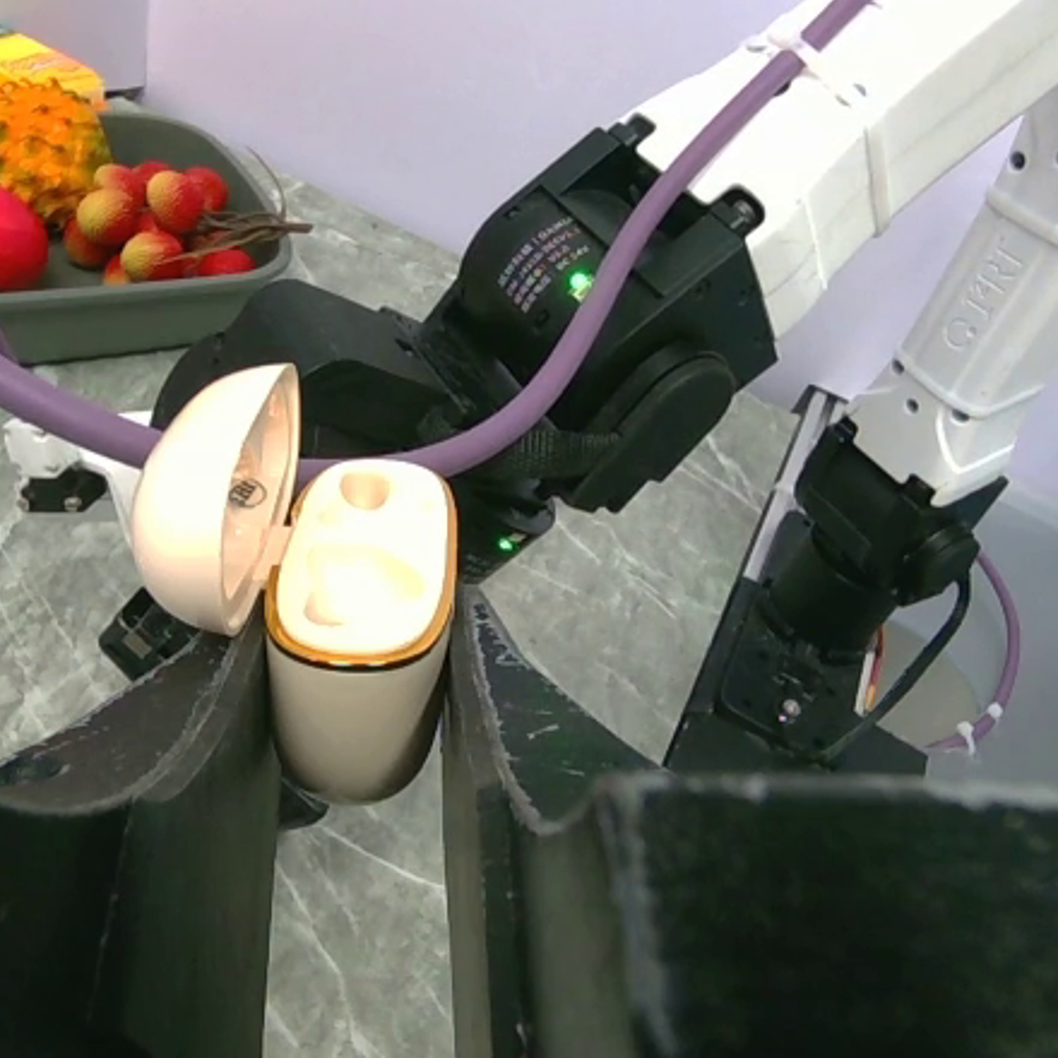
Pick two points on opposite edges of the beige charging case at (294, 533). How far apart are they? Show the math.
Physical size ≈ 5.0 cm
Endpoints: (192, 402), (436, 717)
Apparent size = √((436 - 192)² + (717 - 402)²) = 398 px
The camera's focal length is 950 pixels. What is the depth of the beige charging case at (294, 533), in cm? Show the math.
Depth = focal length × physical size / apparent size = 950 × 5.0 / 398 = 11.9 cm
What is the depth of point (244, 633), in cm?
11.5
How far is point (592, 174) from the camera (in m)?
0.26
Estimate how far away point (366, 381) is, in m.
0.23
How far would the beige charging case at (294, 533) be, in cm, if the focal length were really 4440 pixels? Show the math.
Depth = focal length × physical size / apparent size = 4440 × 5.0 / 398 = 55.8 cm
